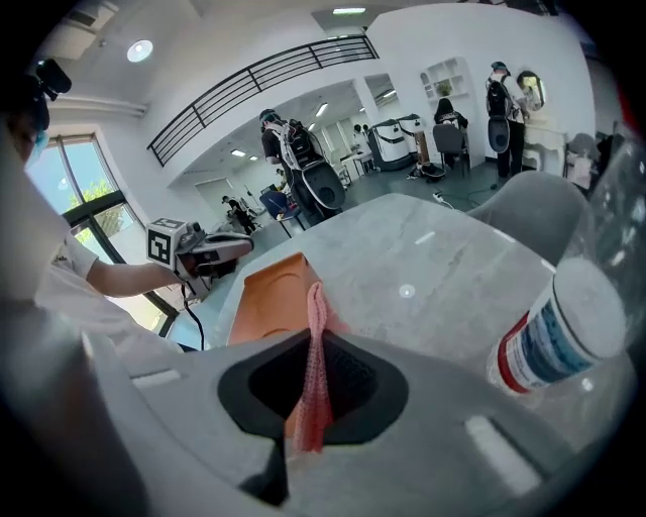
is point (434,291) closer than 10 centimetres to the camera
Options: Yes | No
No
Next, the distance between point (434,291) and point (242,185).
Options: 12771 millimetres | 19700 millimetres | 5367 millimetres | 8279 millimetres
5367 millimetres
